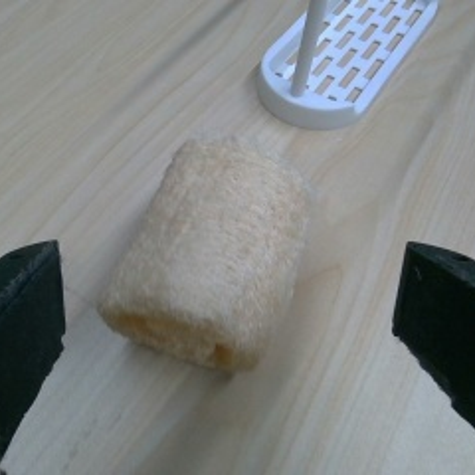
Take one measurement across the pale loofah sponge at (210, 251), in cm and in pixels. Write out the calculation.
Real size ~ 5.9 cm
Endpoints: (145, 217), (292, 294)
Apparent size = sqrt((292 - 145)**2 + (294 - 217)**2) = 166 px
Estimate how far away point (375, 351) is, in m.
0.178
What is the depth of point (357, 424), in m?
0.164
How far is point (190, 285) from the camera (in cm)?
13.0
